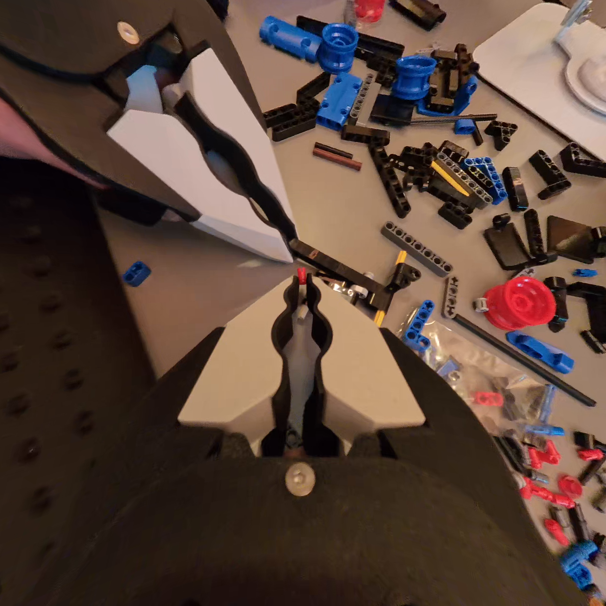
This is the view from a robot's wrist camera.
distance camera to the spot at column 137, row 211: 121 mm
the spot at column 508, row 255 ↔ the spot at column 465, row 248 distance: 30 mm
farther from lens, the spot at column 465, row 248 or the spot at column 517, row 566: the spot at column 465, row 248
the spot at column 482, row 251 observed depth: 185 mm
dist the spot at column 215, row 83 to the spot at column 482, row 251: 194 mm
depth reading for the spot at column 508, row 255: 182 mm
the spot at column 137, row 211–the spot at column 445, row 345 distance: 186 mm
